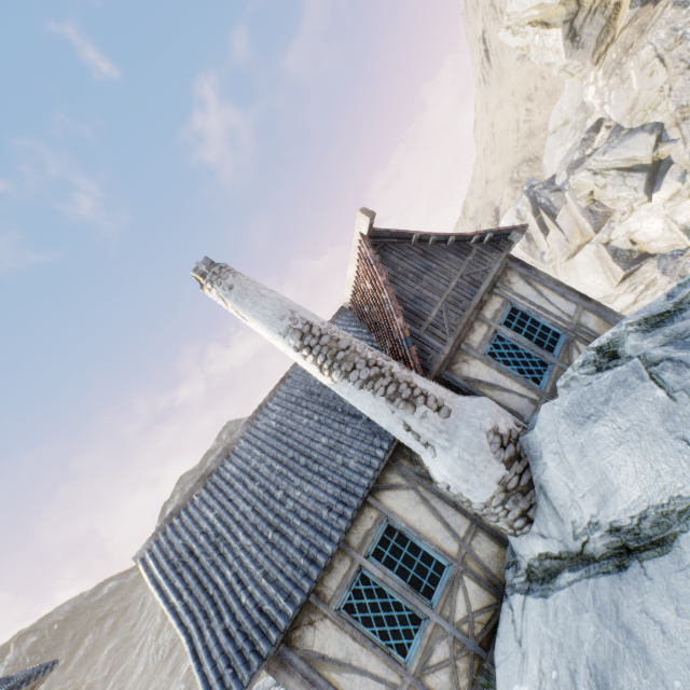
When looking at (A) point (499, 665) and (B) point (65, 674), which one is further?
(B) point (65, 674)

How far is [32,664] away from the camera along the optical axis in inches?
2603

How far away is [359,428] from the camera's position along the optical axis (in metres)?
6.87

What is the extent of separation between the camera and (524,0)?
26.0 meters

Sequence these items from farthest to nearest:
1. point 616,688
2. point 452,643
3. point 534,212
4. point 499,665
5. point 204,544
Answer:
1. point 534,212
2. point 204,544
3. point 452,643
4. point 499,665
5. point 616,688

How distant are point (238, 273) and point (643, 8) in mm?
32998

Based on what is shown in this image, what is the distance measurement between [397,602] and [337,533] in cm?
150

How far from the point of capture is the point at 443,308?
23.5 feet

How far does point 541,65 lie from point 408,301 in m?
33.9

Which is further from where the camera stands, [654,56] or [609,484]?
[654,56]

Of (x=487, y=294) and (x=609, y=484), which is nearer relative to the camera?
(x=609, y=484)

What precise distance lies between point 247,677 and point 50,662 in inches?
154

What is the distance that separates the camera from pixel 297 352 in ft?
20.5

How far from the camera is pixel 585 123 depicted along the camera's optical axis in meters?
27.8

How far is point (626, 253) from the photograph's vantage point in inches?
947

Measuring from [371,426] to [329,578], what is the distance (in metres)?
2.58

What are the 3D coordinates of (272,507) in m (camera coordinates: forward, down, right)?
(6.53, 3.07, -1.38)

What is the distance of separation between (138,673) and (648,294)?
74.4 metres

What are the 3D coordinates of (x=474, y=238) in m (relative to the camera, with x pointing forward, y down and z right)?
(7.87, -2.42, 2.96)

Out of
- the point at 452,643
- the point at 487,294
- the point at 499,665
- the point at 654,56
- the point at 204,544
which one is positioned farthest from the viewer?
the point at 654,56

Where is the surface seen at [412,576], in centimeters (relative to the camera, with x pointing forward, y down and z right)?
(573, 384, 112)

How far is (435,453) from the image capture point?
5645 millimetres

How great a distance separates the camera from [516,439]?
5375 millimetres
